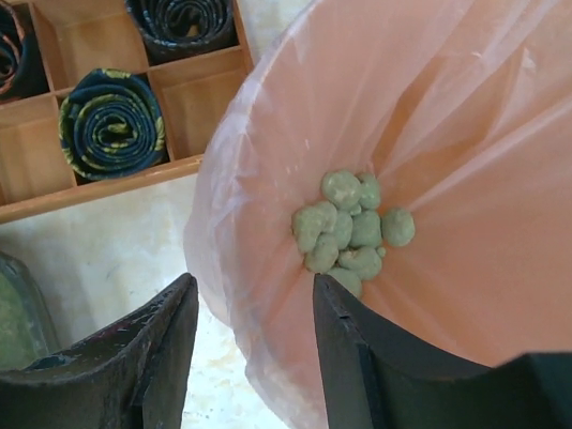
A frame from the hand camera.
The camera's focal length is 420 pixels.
Camera-to-spot at pixel (343, 125) range?
=> Maybe 263 mm.
Say the depth of the spot at pixel (209, 131).
=> Approximately 404 mm.
Which of the spot at pixel (492, 260) and the spot at pixel (287, 386) is at the front, depth-wise?
=> The spot at pixel (287, 386) is closer to the camera.
How far into the scene is the spot at pixel (478, 129), counting from the camera?
=> About 276 mm.
need distance the spot at pixel (343, 125) to the spot at pixel (478, 129)
=> Around 89 mm.
Is the gap between the camera and the spot at pixel (468, 146) smaller than 600 mm?
=> yes
How much distance separates the camera from the spot at pixel (430, 40)?
=> Roughly 222 mm.
